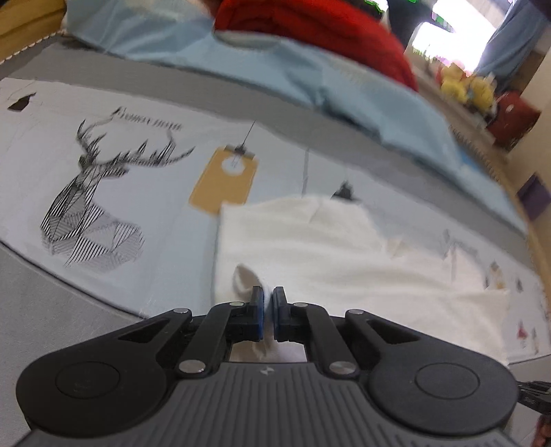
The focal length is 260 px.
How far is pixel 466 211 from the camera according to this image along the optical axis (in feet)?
1.688

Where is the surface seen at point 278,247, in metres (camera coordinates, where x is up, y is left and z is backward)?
(-0.016, -0.008, -0.249)

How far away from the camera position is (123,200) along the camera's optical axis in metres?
0.241

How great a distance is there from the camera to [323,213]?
289mm

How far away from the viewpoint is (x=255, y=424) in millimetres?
41

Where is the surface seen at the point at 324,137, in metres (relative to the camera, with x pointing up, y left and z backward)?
(0.175, -0.102, -0.447)

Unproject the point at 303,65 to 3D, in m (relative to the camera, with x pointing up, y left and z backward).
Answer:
(0.375, -0.077, -0.487)

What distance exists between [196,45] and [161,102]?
0.254m

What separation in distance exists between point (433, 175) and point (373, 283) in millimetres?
449

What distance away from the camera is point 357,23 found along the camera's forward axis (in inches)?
16.37

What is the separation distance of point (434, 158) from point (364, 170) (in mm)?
269

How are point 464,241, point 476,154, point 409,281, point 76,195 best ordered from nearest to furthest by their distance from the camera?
point 76,195, point 409,281, point 464,241, point 476,154

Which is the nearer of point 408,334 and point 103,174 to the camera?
point 408,334

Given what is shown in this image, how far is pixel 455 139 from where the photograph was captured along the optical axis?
0.879 m

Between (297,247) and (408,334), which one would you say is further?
(297,247)

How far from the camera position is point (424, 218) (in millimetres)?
408

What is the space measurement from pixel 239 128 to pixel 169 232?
219 millimetres

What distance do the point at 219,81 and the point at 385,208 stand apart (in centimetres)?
40.8

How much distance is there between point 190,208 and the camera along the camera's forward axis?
26.4cm

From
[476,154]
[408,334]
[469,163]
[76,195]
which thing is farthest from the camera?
[476,154]

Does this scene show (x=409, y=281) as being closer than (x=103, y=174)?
No

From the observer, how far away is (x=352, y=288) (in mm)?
254

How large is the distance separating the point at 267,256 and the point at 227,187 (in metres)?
0.108
